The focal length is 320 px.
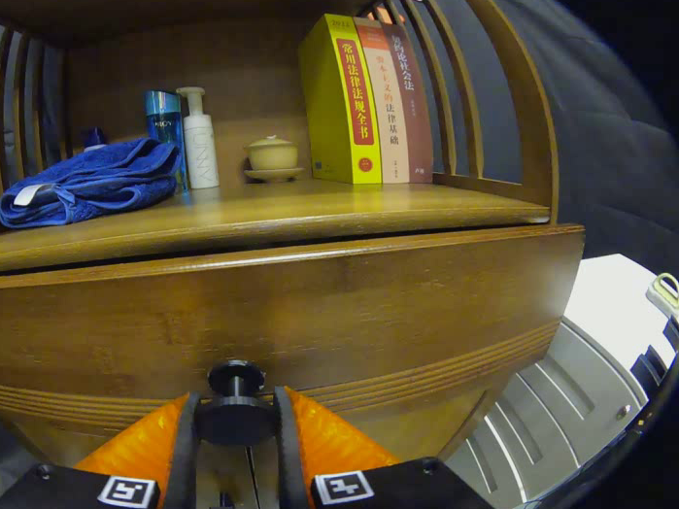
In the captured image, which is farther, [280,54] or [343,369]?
[280,54]

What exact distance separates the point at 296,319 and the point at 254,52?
519mm

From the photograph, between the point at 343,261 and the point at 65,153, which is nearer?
the point at 343,261

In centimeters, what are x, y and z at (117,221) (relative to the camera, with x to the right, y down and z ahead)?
(-15.6, -3.0, 18.7)

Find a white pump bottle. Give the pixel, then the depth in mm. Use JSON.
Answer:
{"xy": [199, 142], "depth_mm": 399}

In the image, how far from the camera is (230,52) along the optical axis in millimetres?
411

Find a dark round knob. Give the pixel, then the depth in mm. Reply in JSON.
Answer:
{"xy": [236, 406], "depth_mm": 105}

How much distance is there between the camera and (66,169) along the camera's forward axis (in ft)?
0.680

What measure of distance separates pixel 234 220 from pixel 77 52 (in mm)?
558

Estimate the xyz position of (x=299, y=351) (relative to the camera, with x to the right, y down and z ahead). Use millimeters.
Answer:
(-18, 54, 150)

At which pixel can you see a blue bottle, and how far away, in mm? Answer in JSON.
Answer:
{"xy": [163, 127], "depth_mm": 357}

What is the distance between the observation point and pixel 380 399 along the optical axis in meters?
0.173

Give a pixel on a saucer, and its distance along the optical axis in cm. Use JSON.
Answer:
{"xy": [274, 175], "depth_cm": 42.0}

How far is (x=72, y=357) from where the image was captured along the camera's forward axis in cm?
11.2

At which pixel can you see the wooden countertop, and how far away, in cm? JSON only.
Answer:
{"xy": [287, 215], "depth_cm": 17.8}

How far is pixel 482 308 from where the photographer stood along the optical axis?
7.25 inches

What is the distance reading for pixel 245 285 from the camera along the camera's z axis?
13.1 cm

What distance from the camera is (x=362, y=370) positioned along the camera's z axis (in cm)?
16.8

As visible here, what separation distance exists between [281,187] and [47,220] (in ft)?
0.823

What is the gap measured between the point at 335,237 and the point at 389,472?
134 mm

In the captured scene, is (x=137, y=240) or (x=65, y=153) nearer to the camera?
(x=137, y=240)

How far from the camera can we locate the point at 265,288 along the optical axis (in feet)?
0.441

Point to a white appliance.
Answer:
[617, 317]
